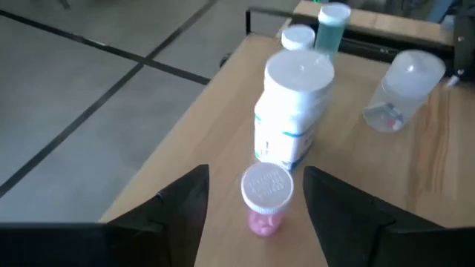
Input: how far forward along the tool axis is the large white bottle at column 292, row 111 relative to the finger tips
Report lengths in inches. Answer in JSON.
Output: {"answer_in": 1.4}
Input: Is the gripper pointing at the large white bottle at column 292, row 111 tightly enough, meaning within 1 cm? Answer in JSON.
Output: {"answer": false}
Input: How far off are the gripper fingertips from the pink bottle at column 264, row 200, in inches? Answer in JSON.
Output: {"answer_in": 0.6}
